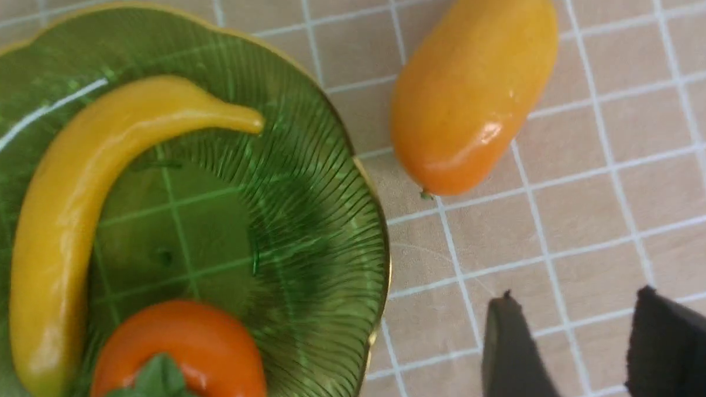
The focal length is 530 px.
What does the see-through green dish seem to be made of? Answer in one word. Glass
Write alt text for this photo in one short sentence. A banana and a red tomato-like item sit in a green see-through dish, with an orange mango-like fruit beside it on a tiled surface.
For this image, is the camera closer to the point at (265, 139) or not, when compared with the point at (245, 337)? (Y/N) N
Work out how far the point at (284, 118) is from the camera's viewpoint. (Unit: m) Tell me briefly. Approximately 0.285 m.
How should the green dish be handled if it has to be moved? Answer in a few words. Gently, keeping it level
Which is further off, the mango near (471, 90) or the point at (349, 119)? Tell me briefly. Farther: the point at (349, 119)
